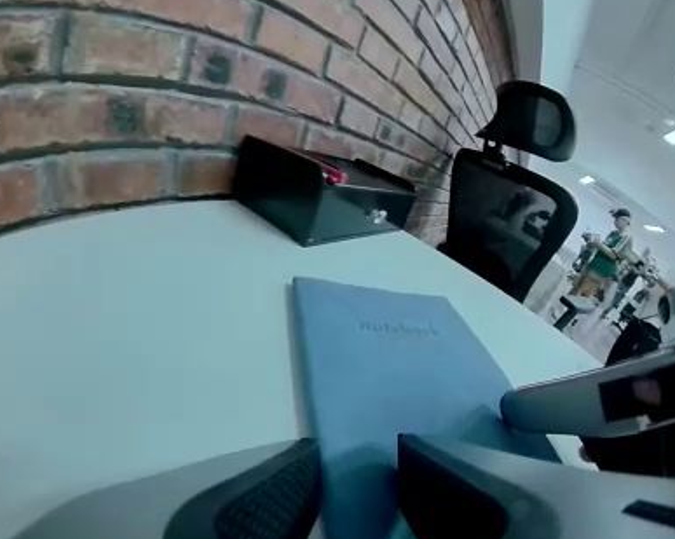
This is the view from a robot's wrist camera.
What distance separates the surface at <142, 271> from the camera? ~0.162 meters.
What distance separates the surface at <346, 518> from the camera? ~0.076 meters.
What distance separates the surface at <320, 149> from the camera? ~0.410 meters.
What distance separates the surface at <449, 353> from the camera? ~0.148 meters.
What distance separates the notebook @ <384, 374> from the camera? ~0.128 meters.
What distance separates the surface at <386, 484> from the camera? ~0.088 meters.
